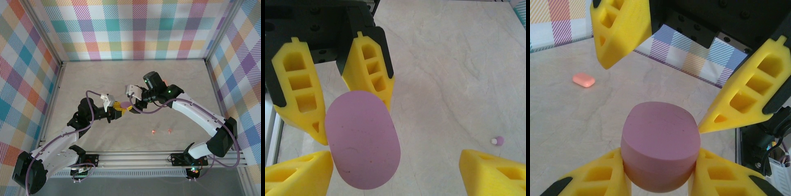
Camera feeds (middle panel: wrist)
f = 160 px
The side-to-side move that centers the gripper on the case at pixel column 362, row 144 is 19mm to the left.
